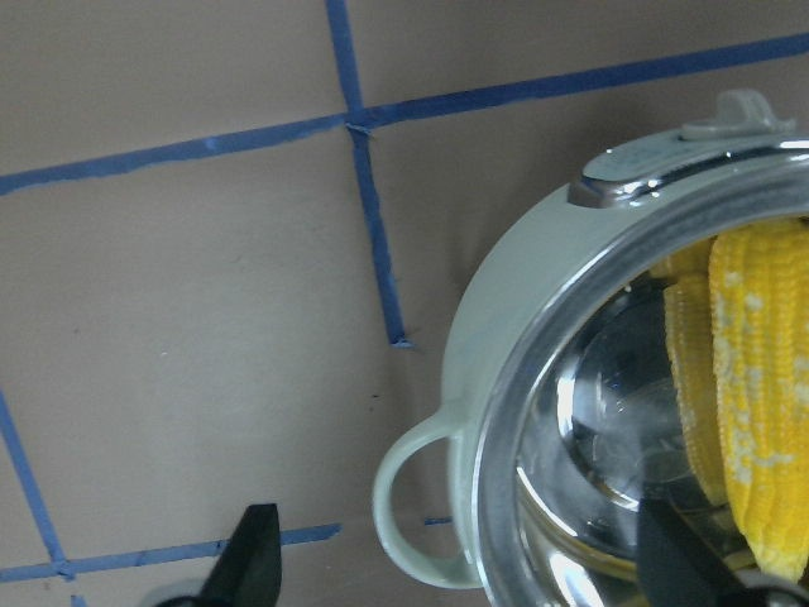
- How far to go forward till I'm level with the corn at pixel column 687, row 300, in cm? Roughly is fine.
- Still 12 cm.
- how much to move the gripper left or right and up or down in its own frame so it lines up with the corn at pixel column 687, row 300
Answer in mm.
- It's 119 mm right and 46 mm up in the gripper's frame.
